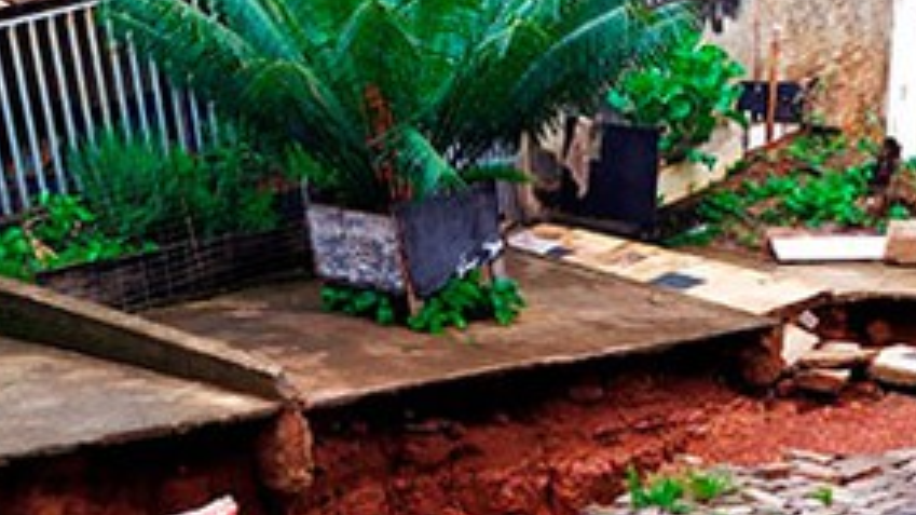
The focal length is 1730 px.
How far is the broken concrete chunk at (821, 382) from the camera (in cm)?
1093.8
